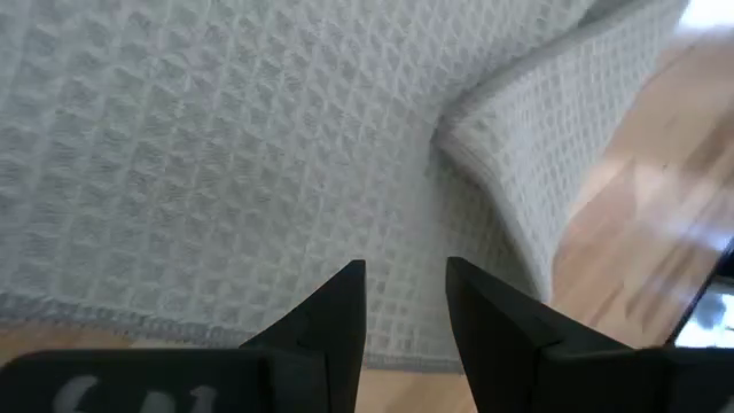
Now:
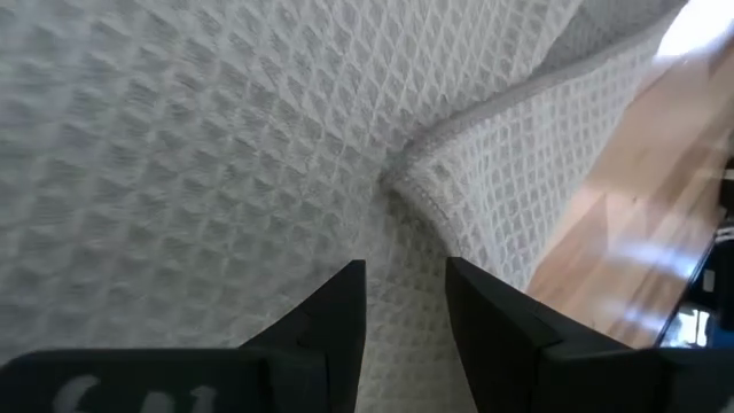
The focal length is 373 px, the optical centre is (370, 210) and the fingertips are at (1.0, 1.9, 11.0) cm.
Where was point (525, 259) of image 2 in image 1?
[560, 205]
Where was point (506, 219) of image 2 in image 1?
[542, 167]
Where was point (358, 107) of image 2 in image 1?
[402, 65]
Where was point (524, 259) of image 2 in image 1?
[559, 205]
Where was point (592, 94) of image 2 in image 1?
[613, 50]
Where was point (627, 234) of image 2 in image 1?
[657, 201]
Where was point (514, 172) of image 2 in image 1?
[547, 126]
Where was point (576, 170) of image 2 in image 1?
[599, 124]
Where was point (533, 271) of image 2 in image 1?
[567, 221]
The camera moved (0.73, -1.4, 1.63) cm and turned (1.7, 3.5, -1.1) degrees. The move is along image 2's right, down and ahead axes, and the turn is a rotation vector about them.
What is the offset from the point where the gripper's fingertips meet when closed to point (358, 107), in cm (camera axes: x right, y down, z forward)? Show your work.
In image 1: (402, 65)
Lens distortion: small
With the camera's turn undone = (402, 65) rotated by (-1.7, -3.5, 1.1) degrees = (382, 79)
Shift in y = 79 - 107 = -28 px
Pixels from centre = 79 - 210 = -131 px
Depth = (focal length · move down - pixels from centre · move ahead) / shift = (373 · (-1.4) - (-131) · 1.63) / (-28) = (-522.2 - (-213.53)) / (-28) = -308.67 / (-28) = 11.0 cm
Right of the camera = (x - centre x) · depth / focal length = (358 - 370) · 11.0 / 373 = -0.4 cm
Down from the camera = (y - centre y) · depth / focal length = (107 - 210) · 11.0 / 373 = -3.0 cm
Offset = (right, down, depth) - fingertips = (-0.4, -3.0, 11.0) - (1.0, 1.9, 11.0) = (-1.4, -4.9, 0.0) cm
Would the fingertips close on that exact spot? no
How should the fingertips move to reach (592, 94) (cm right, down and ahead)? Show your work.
In image 1: (613, 50)
Lens distortion: small, but the parallax is too slight for a reliable depth
Depth ≈ 18.0 cm
Right of the camera = (x - centre x) · depth / focal length = (592 - 370) · 18.0 / 373 = 10.7 cm
Down from the camera = (y - centre y) · depth / focal length = (94 - 210) · 18.0 / 373 = -5.6 cm
Offset = (right, down, depth) - fingertips = (10.7, -5.6, 18.0) - (1.0, 1.9, 11.0) = (9.7, -7.5, 7.0) cm
Would the fingertips close on that exact spot? no
